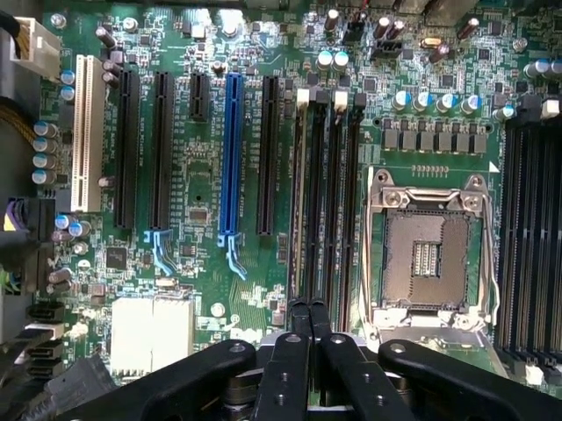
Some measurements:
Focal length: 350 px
What's the camera depth reading for the motherboard @ [202, 184]? Use a full sentence.
Answer: The z-distance from the camera to the motherboard @ [202, 184] is 203 mm.
What's the depth to the spot at [479, 192]? Use a full sentence.
Answer: The spot at [479, 192] lies at roughly 198 mm from the camera.
Looking at this photo, what's the depth of the spot at [235, 396]? Use a full sentence.
Answer: The picture puts the spot at [235, 396] at a depth of 96 mm.
